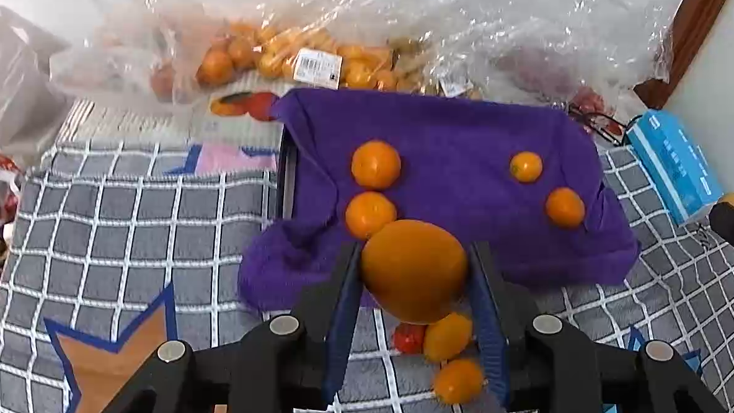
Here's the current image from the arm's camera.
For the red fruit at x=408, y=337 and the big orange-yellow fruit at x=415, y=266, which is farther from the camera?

The red fruit sits farther back.

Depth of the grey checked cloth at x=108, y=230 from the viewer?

It's roughly 24.8 cm from the lens.

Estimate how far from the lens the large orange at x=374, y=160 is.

Estimated at 32.3 cm.

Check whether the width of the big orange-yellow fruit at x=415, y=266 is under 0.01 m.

No

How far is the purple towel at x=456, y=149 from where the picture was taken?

It's roughly 40.5 cm from the lens.

